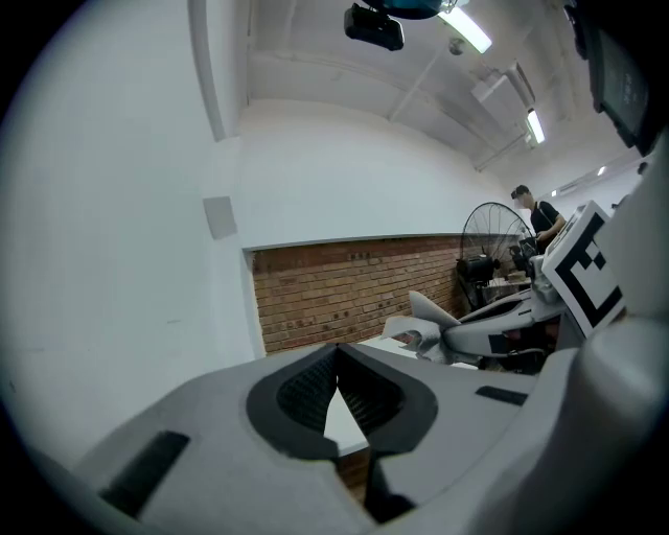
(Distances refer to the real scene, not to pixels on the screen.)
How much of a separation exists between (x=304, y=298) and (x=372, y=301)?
0.516 metres

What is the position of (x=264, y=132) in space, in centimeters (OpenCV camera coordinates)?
(-58.8, -112.1, 99.7)

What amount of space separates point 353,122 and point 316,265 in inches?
62.47

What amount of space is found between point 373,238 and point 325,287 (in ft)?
1.705

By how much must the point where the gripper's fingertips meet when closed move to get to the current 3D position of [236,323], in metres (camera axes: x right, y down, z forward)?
(-0.526, 0.238, 0.607)

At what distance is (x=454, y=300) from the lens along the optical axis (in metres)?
1.464

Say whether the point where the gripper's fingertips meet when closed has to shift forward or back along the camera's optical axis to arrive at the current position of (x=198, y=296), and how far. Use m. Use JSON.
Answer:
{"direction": "forward", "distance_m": 0.426}

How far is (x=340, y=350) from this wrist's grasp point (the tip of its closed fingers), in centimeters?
1.6

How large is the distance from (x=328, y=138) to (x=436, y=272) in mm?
1640

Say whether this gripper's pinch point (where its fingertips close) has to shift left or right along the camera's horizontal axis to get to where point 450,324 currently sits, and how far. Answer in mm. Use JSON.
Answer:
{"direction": "right", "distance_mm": 123}

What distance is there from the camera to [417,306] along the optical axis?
181 mm

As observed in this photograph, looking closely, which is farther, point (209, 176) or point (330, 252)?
point (330, 252)

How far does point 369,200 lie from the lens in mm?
1156

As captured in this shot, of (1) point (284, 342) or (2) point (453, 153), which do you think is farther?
(2) point (453, 153)

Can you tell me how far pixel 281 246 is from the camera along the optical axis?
3.120 ft

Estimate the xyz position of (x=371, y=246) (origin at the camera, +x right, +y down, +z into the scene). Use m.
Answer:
(0.291, -0.178, 1.274)

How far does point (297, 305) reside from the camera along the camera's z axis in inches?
40.22

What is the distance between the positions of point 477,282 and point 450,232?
0.867 metres

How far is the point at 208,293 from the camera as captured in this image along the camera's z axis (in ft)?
2.073

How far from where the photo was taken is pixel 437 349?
0.146 metres

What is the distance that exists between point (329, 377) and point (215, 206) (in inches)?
36.41

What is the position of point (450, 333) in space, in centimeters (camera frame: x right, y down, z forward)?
(12.5, 7.3, 14.4)

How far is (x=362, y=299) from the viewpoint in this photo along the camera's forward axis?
45.76 inches

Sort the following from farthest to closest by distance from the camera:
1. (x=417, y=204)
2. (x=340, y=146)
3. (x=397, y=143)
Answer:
(x=397, y=143) → (x=417, y=204) → (x=340, y=146)

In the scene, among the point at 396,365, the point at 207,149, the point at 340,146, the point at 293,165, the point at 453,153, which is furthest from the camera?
the point at 453,153

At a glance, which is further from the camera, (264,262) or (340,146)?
(340,146)

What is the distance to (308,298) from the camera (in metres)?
1.053
